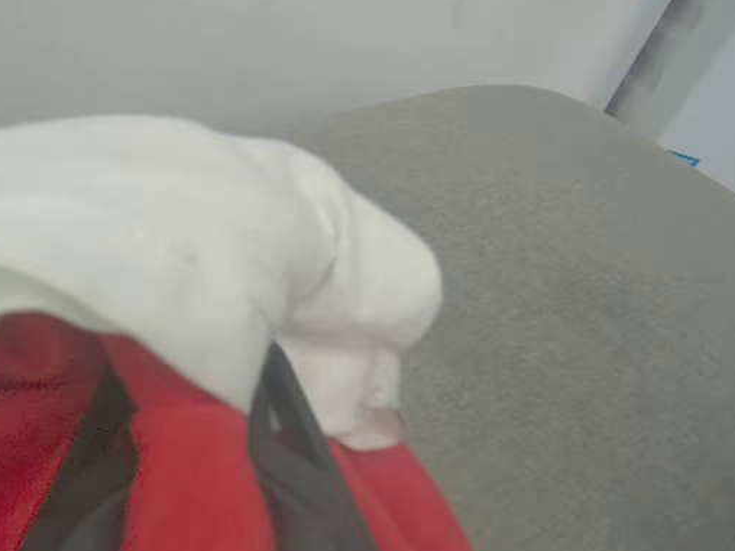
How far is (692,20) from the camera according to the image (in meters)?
0.929

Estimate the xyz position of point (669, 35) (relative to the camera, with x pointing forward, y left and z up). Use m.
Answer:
(0.934, -0.355, 0.287)

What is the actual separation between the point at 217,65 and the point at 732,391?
406mm

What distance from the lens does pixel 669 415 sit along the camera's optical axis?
36.5 centimetres

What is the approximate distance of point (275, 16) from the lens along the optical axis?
21.89 inches

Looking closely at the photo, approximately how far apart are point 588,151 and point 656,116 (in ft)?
1.535

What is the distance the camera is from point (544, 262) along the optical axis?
43.8cm

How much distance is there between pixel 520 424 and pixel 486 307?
0.252 feet

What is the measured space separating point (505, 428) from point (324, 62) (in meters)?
0.399

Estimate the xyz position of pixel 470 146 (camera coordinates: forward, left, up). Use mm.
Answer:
(529, -71, 91)

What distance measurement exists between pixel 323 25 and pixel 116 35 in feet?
0.592

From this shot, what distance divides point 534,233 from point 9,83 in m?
0.356

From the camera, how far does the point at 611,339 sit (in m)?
0.397

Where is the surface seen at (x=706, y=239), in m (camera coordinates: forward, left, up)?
(0.530, -0.227, 0.024)

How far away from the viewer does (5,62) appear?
440mm

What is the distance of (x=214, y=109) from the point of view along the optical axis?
1.881 ft

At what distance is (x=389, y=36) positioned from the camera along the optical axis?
2.124 ft

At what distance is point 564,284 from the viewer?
0.427 metres
